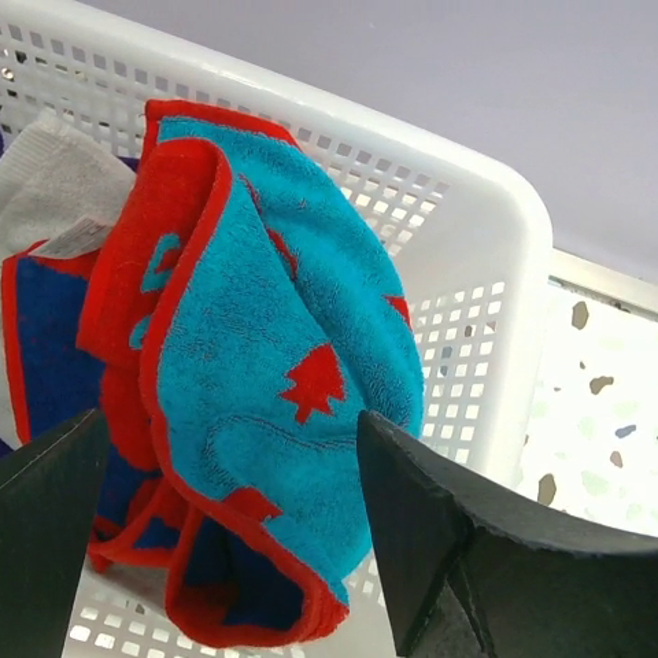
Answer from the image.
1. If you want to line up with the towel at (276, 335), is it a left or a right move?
right
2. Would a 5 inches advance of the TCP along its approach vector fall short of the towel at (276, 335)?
No
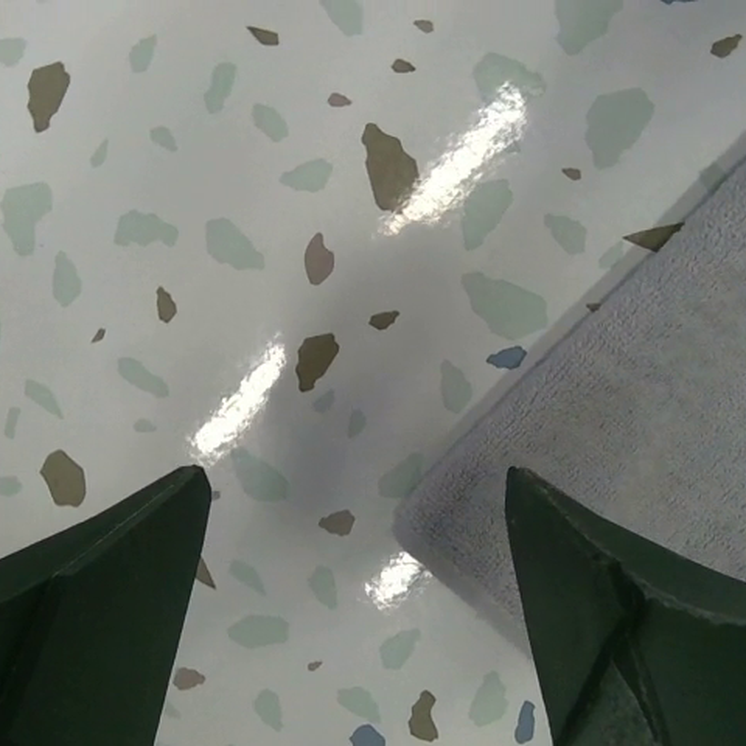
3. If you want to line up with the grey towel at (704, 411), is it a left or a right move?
right
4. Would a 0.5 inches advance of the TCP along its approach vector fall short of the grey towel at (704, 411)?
Yes
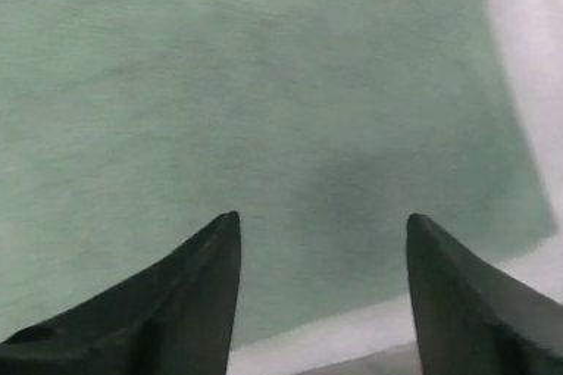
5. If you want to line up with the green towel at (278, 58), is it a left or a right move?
left
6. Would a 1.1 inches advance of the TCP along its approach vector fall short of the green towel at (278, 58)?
Yes
